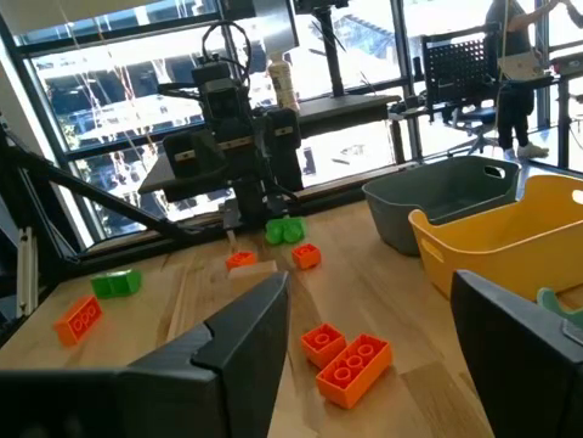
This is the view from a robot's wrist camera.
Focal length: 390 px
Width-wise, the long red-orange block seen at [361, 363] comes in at 3.6 centimetres.
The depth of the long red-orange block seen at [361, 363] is 32.6 centimetres.
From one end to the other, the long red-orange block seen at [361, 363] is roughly 6.5 centimetres.
